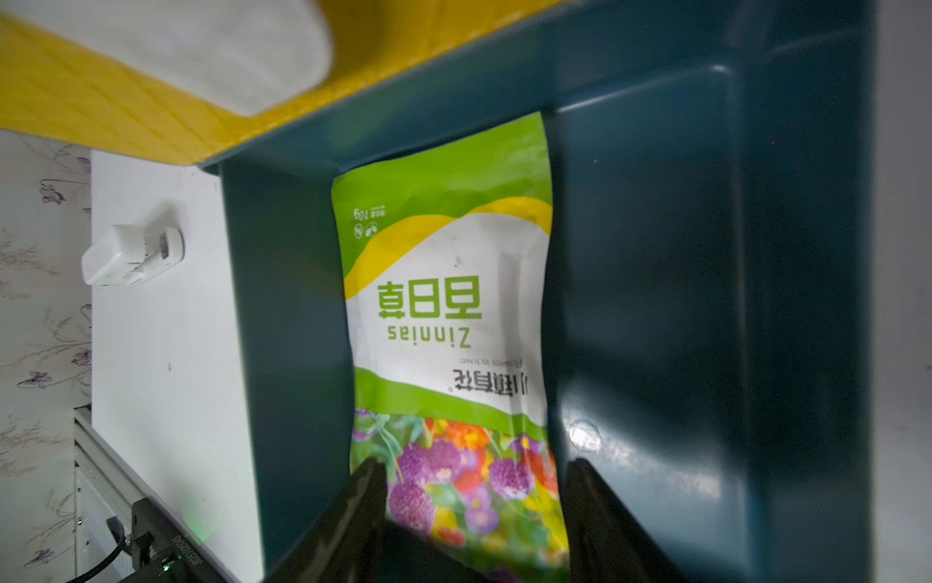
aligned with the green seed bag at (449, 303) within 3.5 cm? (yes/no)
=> Yes.
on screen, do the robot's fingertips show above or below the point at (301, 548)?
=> Above.
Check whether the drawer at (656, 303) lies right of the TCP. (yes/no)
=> Yes.
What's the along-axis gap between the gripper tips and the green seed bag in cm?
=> 6.2
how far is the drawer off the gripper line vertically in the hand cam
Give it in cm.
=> up: 3.2
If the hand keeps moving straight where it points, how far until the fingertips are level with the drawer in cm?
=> 4.0
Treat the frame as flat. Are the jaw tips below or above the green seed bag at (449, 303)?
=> Below.
